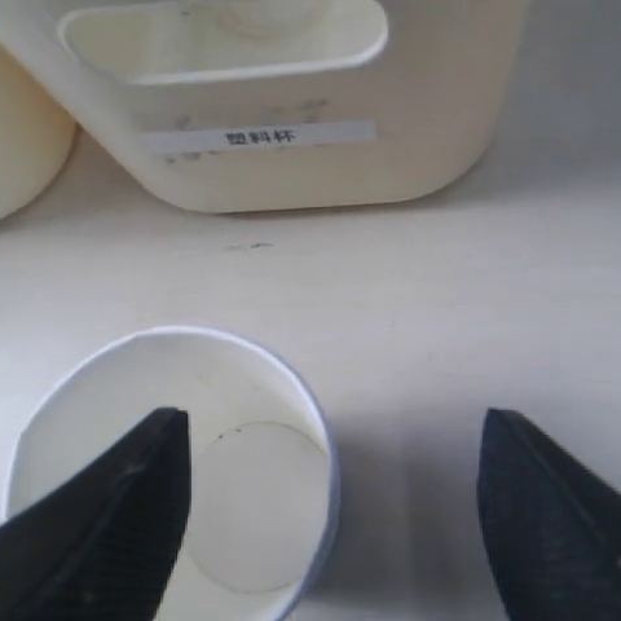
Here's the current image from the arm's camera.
- Tell me the horizontal and vertical moves to align the end effector with the paper cup @ (258, 498).
- Move the gripper 0.027 m left and 0.072 m down.
- If we only count the gripper's forward direction, how far is the paper cup @ (258, 498) from the fingertips?
- About 0.076 m.
